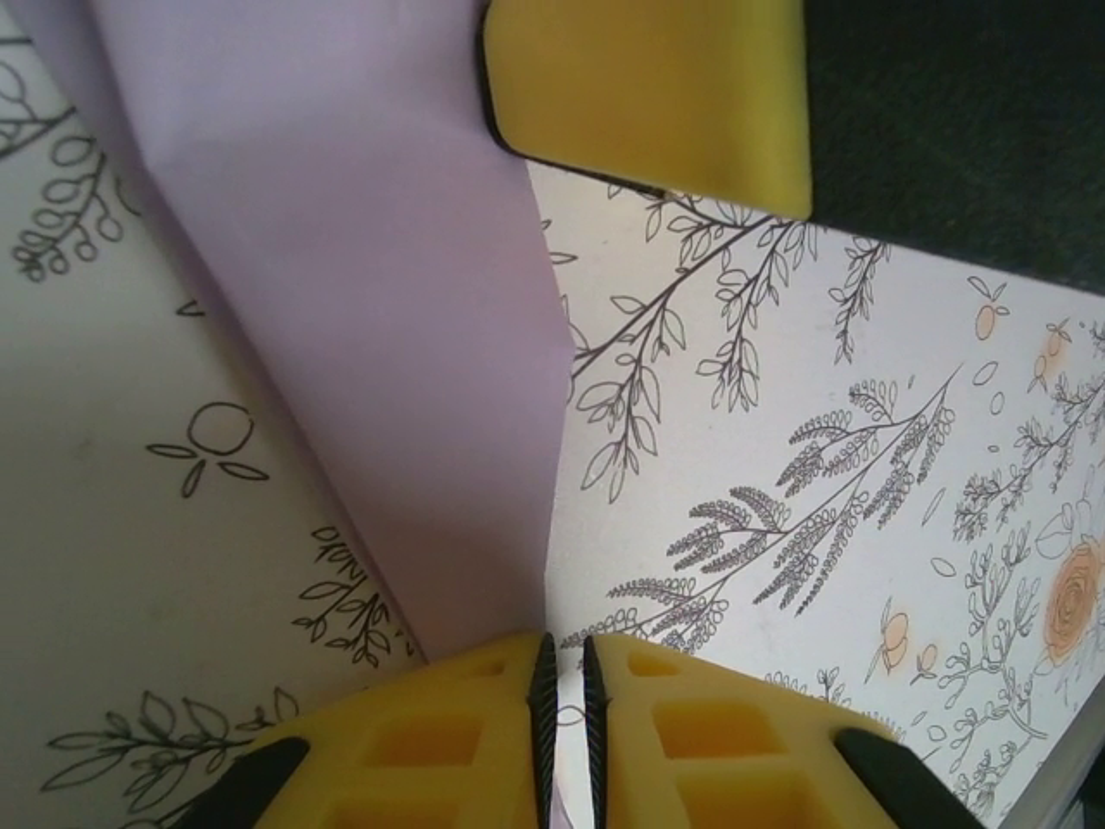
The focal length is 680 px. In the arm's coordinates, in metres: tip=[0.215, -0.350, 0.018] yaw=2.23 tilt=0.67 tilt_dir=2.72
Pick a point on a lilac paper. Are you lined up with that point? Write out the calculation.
Lilac paper: pixel (316, 147)
Spot straight below the gripper: (556, 651)
Gap right in the picture ≈ -0.030 m
Gap up in the picture ≈ 0.066 m
Picture right, in the arm's axes = (cos(yaw), sin(yaw)) = (cos(2.23), sin(2.23)) = (-0.612, 0.790)
Picture up, in the arm's axes = (-sin(yaw), cos(yaw)) = (-0.790, -0.612)
Move = gap right * picture right + gap up * picture up = -0.030 * (-0.612, 0.790) + 0.066 * (-0.790, -0.612) = (-0.034, -0.064) m
Target = tip + move = (0.215, -0.350) + (-0.034, -0.064) = (0.181, -0.414) m
Distance to move = sqrt((-0.034)^2 + (-0.064)^2) = 0.072 m
Lined up (within 0.02 m)? 0.072 >= 0.02, so no
